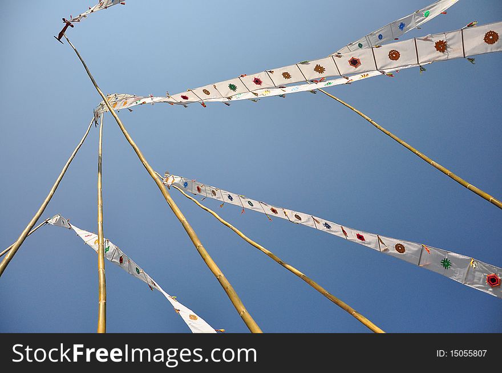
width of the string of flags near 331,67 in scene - 0.35 meters.
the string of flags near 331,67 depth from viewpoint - 4.93 meters.
